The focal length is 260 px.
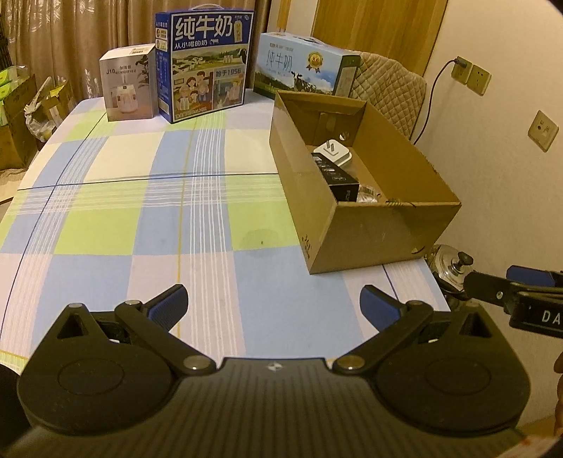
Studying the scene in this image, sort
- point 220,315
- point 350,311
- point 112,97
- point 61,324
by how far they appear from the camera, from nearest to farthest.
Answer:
1. point 61,324
2. point 220,315
3. point 350,311
4. point 112,97

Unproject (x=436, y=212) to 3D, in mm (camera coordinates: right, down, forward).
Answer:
(212, -15, 299)

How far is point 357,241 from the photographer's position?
12.16 inches

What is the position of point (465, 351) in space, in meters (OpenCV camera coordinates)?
(0.054, 0.036, 0.053)

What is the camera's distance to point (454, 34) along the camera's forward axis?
0.589 m

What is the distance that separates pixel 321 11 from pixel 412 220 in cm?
71.3

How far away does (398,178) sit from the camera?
1.456 feet

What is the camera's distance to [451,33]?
598mm

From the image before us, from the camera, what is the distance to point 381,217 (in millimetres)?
283

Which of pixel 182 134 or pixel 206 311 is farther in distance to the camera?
pixel 182 134

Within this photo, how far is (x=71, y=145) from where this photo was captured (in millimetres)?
474

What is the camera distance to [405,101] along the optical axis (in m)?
0.826

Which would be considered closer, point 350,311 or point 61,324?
point 61,324

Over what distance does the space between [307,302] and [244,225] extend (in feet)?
0.495

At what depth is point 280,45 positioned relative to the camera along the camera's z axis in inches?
23.93

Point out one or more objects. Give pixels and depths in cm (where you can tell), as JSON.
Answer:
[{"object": "white plug adapter", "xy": [333, 154]}, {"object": "white humidifier box", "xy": [128, 82], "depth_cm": 49.1}, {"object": "open cardboard box", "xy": [373, 232], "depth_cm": 30.2}, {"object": "light-blue milk box", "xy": [303, 65], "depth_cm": 60.5}, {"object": "blue milk carton box", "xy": [204, 61], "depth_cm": 50.7}, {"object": "black box", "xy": [340, 177], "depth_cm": 30.1}]

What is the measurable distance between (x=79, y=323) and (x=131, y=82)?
2.049 feet

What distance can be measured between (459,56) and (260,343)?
1038 mm
